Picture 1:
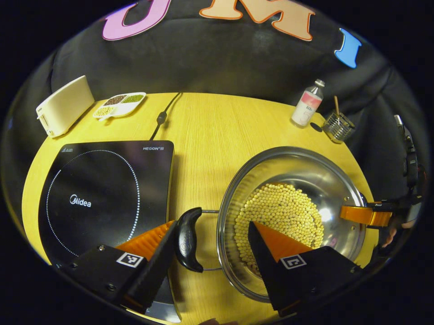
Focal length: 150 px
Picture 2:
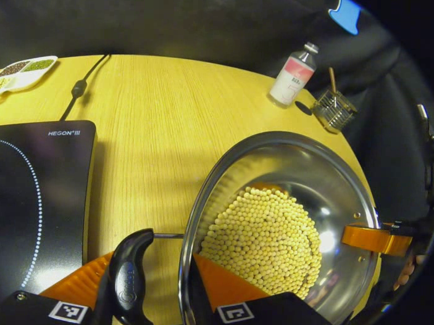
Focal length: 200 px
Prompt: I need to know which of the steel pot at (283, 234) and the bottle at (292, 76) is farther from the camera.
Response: bottle

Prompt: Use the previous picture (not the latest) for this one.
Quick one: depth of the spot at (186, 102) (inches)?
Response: 15.2

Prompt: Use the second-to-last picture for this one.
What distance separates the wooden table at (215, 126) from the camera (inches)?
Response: 12.9

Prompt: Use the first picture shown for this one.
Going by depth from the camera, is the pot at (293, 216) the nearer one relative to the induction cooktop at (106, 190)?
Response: No.

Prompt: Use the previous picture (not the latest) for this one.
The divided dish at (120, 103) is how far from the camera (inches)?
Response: 13.2

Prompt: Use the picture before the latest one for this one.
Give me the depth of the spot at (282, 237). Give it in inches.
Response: 4.1

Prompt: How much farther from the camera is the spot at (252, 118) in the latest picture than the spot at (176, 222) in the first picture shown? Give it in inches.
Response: 8.3

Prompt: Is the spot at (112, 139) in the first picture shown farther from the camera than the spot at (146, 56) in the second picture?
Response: No.

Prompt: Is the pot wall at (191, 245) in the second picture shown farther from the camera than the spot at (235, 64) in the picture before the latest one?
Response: No.

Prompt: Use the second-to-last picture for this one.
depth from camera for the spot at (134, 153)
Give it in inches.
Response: 7.7

